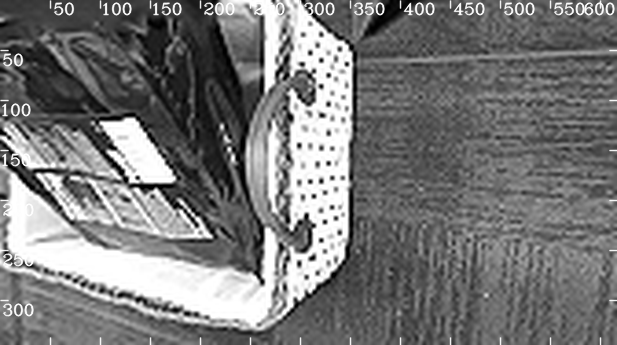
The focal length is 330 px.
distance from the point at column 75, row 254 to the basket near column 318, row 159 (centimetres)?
33.1 cm
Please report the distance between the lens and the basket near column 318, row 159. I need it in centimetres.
32.1 cm
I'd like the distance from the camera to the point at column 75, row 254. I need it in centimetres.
40.4 cm
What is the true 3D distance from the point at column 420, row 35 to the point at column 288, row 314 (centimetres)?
39.9 cm
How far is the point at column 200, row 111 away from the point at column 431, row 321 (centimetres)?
34.4 cm
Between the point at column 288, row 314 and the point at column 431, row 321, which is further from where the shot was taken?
The point at column 288, row 314
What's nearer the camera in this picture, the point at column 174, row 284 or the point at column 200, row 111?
The point at column 200, row 111
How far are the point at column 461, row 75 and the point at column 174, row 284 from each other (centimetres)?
37.5 cm
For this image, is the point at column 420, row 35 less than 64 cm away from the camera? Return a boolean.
True
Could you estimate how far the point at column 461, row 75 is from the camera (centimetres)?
35.9 cm
